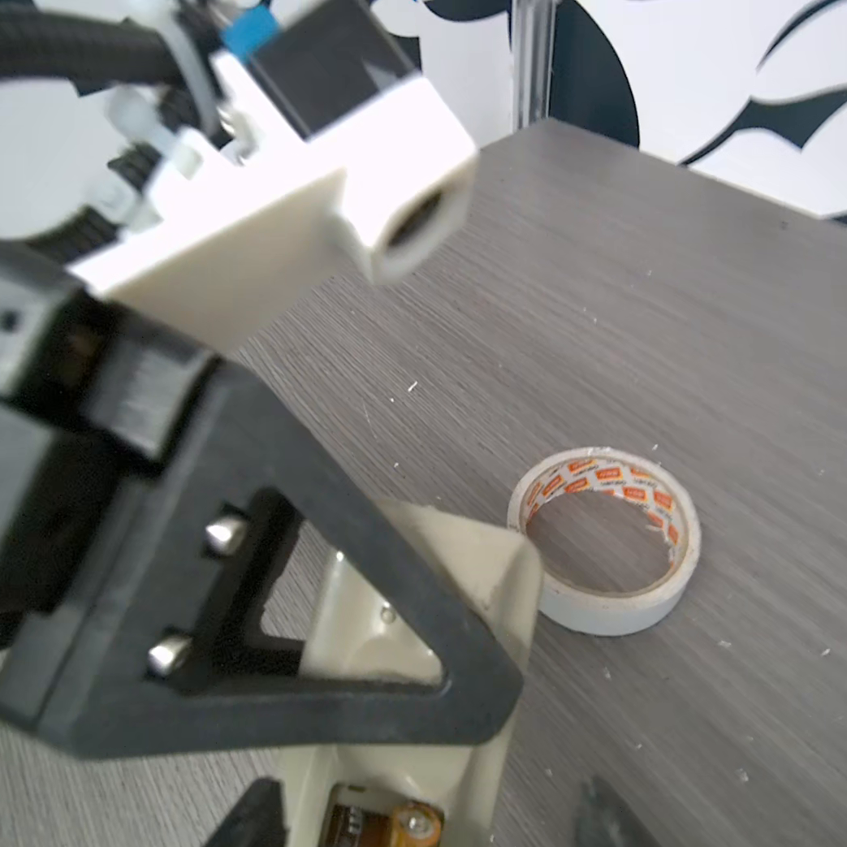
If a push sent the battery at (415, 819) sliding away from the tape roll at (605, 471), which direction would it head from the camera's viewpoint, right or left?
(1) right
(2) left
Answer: (2) left
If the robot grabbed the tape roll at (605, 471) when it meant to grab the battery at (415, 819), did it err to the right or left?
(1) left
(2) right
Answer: (2) right
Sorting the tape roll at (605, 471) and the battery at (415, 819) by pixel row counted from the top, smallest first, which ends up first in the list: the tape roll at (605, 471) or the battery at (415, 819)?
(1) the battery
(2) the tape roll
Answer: (2) the tape roll
